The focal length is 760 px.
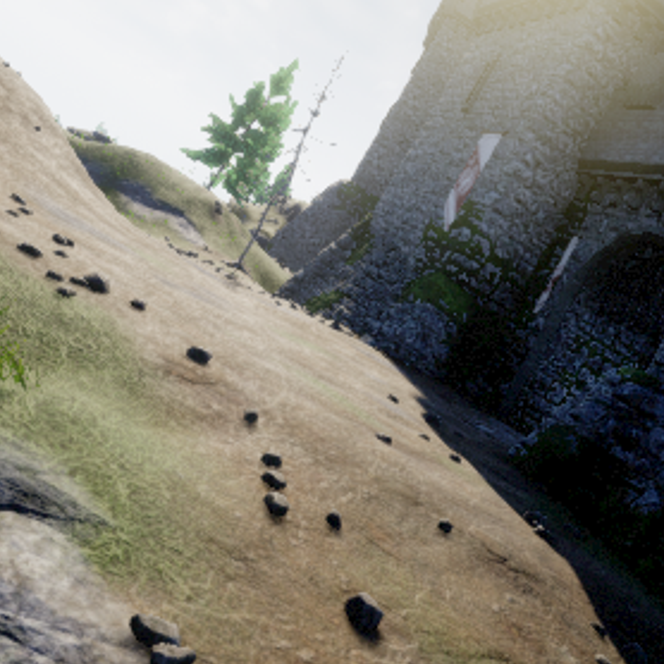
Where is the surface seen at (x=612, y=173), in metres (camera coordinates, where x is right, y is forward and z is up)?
(8.69, 22.27, 4.89)

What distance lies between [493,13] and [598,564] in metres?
26.4

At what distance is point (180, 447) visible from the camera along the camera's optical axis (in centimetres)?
712

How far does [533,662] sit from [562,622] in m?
1.17

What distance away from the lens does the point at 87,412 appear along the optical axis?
6.50 metres

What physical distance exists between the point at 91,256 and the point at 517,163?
1608 cm

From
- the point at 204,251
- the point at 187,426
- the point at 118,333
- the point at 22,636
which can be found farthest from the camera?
the point at 204,251

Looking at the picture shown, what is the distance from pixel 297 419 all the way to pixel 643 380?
8.12m

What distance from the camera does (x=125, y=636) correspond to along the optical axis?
4.60 m

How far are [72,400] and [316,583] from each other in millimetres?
2374

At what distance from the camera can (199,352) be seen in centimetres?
892

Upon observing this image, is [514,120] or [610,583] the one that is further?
[514,120]

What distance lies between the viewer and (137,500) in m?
5.76

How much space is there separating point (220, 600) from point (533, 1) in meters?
27.4

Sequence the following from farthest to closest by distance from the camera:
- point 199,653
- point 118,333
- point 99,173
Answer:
point 99,173 > point 118,333 > point 199,653

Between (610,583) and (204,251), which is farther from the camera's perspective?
(204,251)

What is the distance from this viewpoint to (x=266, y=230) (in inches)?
2090

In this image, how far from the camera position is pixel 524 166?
2373 cm

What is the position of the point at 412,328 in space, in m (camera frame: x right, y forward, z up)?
(2.47, 23.06, 0.22)

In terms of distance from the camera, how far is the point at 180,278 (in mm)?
14578

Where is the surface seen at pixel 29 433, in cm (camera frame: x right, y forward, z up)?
(-205, 586, -64)

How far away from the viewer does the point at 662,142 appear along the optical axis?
20.6 meters
